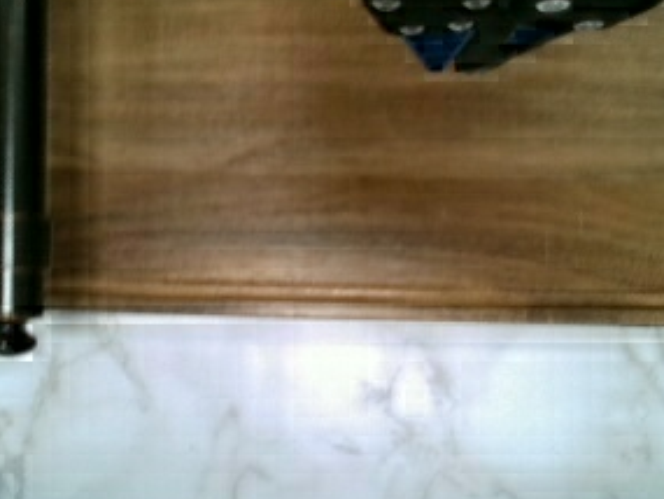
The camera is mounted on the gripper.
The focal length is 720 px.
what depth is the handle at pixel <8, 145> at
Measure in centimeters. 24.7 centimeters
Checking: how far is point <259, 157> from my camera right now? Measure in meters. 0.318 meters
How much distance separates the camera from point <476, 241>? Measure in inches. 12.4 inches
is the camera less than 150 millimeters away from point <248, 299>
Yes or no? no
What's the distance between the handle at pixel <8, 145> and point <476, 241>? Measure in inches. 7.5 inches
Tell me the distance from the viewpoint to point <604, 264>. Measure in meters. 0.316 meters
